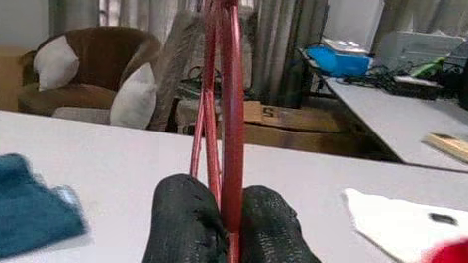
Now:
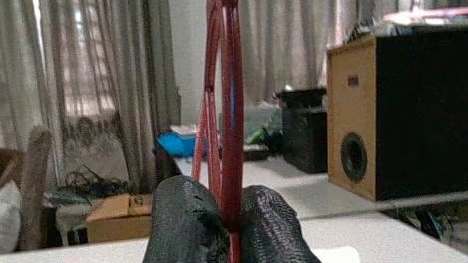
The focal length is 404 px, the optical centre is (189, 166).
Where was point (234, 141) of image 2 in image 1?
moved
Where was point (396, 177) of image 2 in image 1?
out of view
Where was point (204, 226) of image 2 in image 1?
on the gripper
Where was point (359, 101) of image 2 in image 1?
out of view
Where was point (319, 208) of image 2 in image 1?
out of view
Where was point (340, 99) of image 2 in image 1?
out of view
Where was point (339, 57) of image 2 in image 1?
out of view
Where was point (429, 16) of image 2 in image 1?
out of view
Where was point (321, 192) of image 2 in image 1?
out of view
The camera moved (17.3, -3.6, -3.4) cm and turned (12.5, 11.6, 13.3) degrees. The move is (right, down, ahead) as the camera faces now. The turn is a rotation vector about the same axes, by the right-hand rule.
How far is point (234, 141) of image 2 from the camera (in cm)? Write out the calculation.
Same point in image 1: it moved, so can't triangulate
Estimated depth ≈ 8.7 cm
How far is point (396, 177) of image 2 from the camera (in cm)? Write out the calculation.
Same point in image 1: out of view, so can't triangulate
Estimated depth ≈ 79.9 cm
